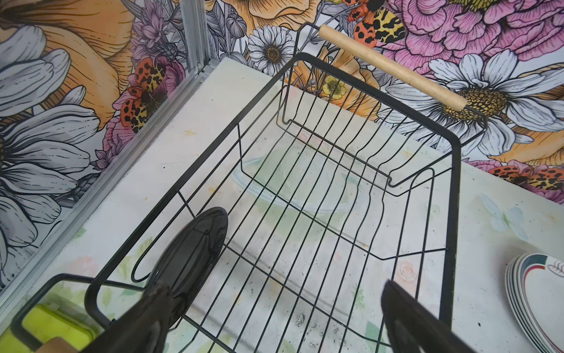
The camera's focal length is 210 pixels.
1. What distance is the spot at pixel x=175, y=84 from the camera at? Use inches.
21 inches
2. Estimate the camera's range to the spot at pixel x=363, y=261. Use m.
0.39 meters
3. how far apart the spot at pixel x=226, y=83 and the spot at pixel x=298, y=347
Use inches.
20 inches
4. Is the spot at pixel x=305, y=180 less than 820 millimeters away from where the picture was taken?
Yes
